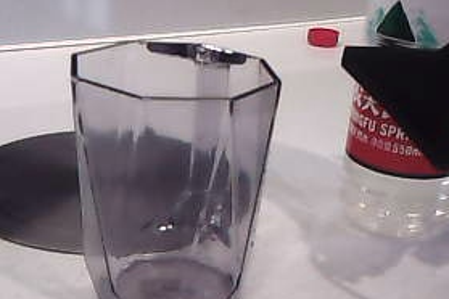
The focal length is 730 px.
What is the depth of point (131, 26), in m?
0.735
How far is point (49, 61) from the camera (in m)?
0.631
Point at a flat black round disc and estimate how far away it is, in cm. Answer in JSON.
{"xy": [23, 190], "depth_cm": 40.6}
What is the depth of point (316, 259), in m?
0.368
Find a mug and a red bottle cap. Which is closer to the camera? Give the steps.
Mug: at (174, 182), depth: about 27.0 cm
Red bottle cap: at (322, 37), depth: about 75.6 cm
Depths: 27.0 < 75.6
Closer: mug
